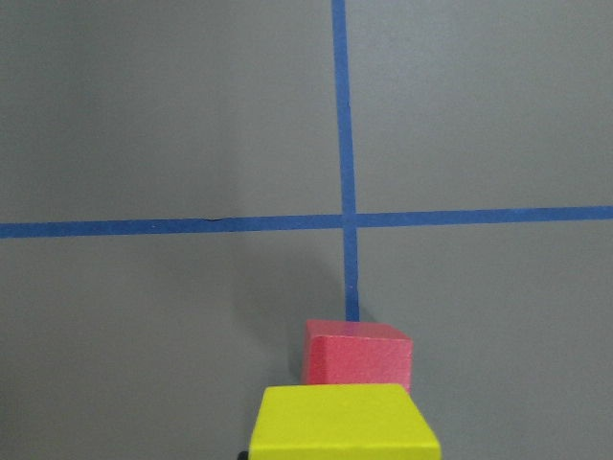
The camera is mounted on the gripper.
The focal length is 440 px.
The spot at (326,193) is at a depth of 32 centimetres.
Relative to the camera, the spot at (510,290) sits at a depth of 32 centimetres.
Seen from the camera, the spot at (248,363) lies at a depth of 31 centimetres.
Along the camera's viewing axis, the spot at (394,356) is 24 centimetres out.
